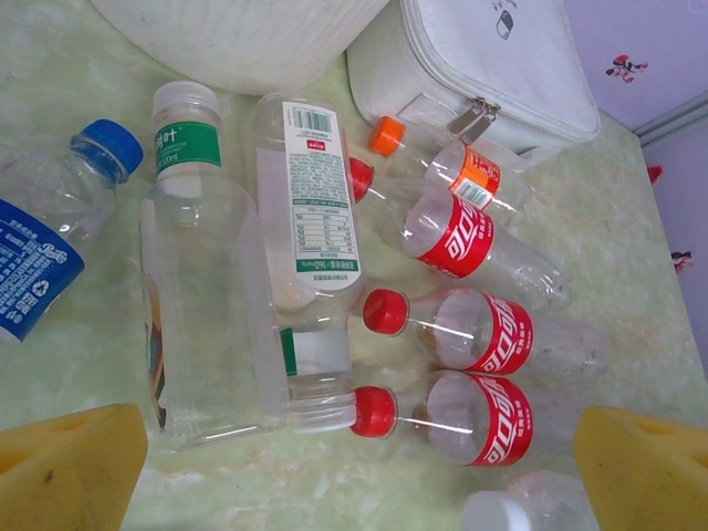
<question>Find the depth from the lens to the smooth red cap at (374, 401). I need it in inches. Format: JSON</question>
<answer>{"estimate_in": 10.3}</answer>
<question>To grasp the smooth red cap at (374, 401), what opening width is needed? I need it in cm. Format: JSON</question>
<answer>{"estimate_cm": 2.4}</answer>
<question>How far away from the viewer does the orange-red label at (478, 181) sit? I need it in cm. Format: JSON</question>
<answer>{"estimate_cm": 36.7}</answer>
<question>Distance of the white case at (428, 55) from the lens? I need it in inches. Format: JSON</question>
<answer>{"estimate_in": 12.8}</answer>
